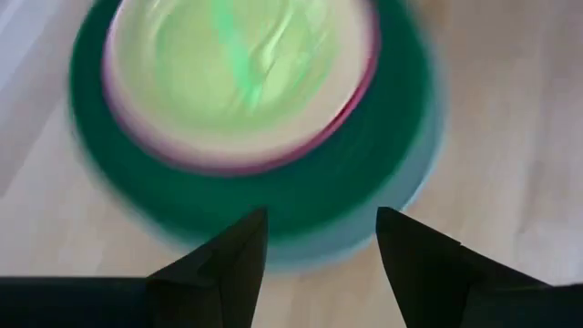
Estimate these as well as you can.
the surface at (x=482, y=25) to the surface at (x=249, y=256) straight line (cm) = 29.9
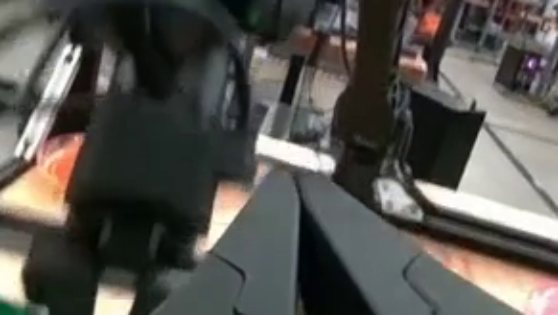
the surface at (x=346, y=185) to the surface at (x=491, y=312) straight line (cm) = 70.0
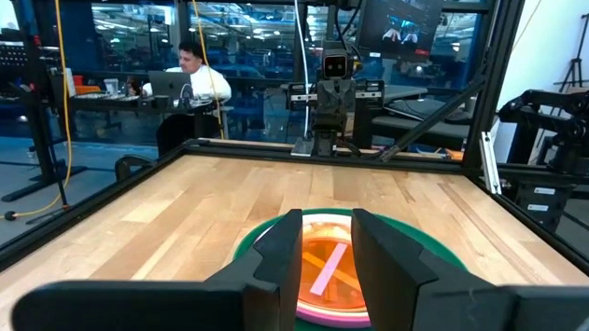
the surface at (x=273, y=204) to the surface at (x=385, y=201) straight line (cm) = 21.4
